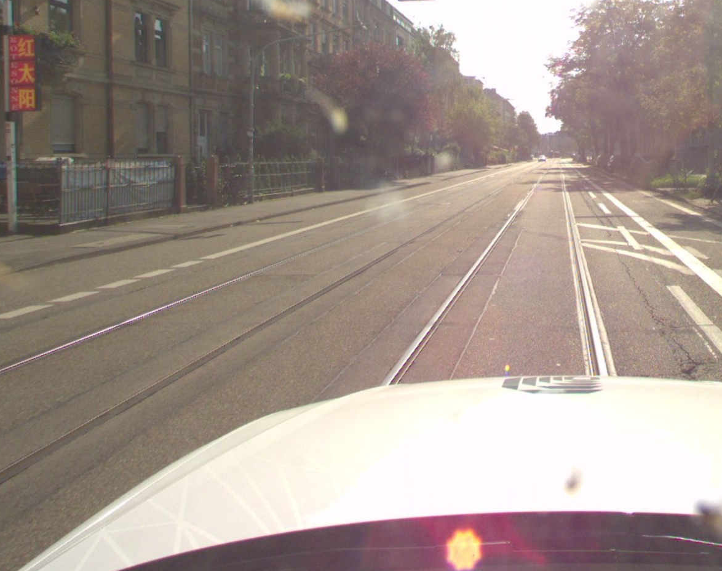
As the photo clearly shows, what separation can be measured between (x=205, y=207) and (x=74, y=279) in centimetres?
1048

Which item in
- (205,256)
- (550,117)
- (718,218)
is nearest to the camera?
(205,256)

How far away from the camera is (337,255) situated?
402 inches

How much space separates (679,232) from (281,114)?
1030 inches

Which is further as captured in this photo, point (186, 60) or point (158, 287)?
point (186, 60)

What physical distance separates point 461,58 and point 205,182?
40051 mm

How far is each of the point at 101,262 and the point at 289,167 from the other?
52.1ft

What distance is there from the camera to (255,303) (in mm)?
7192

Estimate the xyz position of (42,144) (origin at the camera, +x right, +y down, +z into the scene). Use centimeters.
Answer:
(-991, -477, 2290)

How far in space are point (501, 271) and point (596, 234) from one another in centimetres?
394

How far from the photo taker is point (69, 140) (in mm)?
24095

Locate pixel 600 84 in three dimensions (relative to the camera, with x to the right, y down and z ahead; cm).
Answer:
(1715, -1406, 3965)

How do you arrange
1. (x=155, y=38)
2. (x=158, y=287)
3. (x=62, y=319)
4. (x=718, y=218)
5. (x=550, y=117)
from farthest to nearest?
(x=550, y=117) → (x=155, y=38) → (x=718, y=218) → (x=158, y=287) → (x=62, y=319)

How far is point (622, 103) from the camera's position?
1470 inches

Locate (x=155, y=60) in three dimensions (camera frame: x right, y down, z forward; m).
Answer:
(-8.52, -9.58, 27.85)

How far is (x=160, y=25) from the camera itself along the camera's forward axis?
27.6 m

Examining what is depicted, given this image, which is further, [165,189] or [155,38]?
[155,38]

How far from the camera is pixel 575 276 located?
7.39m

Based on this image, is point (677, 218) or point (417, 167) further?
point (417, 167)

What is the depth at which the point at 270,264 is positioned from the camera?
1003 cm

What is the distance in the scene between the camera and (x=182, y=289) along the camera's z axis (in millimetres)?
8396

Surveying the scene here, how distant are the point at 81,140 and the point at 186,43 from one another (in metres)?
7.38

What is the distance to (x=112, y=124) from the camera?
2541 cm
